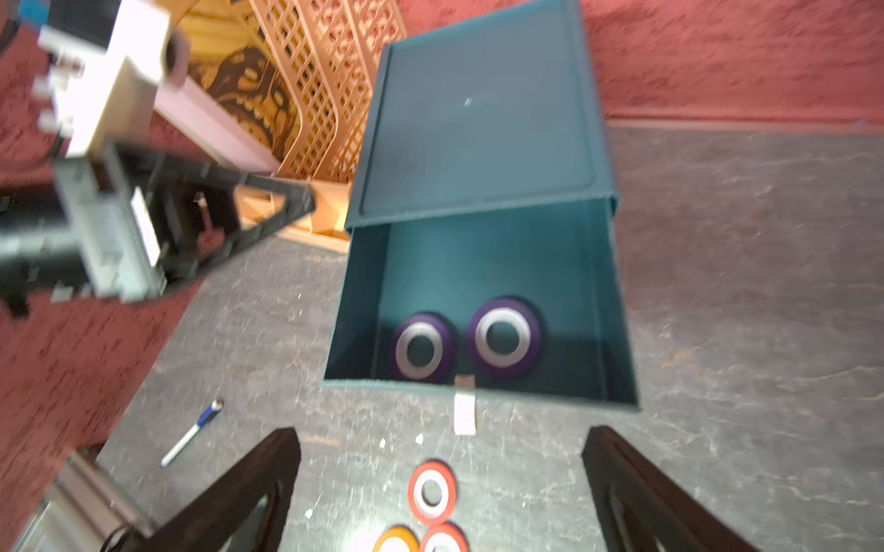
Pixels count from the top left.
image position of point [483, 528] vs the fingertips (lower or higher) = Lower.
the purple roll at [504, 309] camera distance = 24 centimeters.
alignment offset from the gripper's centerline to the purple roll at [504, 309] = Right by 5 centimeters, then down by 4 centimeters.
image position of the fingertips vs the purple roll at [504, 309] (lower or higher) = Lower.
